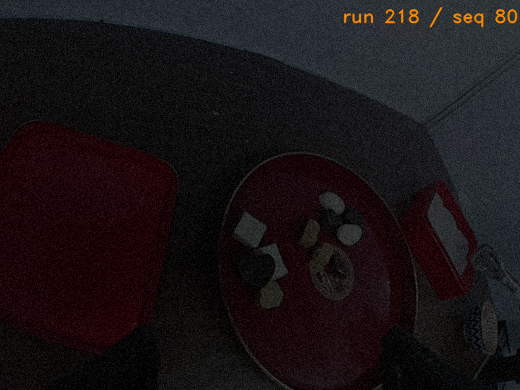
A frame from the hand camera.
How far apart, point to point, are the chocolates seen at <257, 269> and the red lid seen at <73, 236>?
My estimate is 16.8 centimetres.
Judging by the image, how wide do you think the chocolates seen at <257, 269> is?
About 3.3 centimetres, judging by the image.
